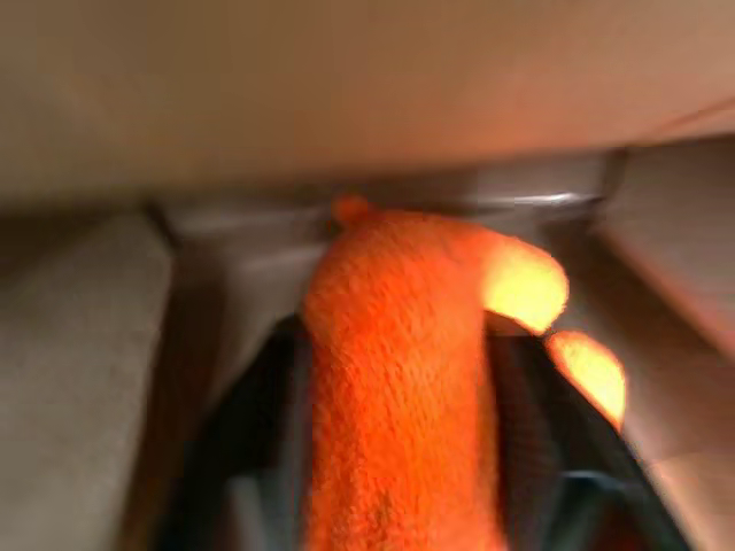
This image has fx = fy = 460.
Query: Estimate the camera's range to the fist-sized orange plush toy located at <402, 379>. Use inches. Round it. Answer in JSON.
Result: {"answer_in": 3}
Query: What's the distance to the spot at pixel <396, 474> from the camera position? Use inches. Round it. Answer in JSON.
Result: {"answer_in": 3}
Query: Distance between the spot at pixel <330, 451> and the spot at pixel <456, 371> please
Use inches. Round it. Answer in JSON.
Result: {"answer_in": 1}
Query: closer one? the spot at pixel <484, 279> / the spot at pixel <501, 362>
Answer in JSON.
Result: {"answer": "spot at pixel <501, 362>"}
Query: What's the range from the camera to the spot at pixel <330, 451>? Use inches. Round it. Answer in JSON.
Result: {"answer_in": 3}
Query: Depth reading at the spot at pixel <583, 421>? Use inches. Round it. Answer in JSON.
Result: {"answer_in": 3}
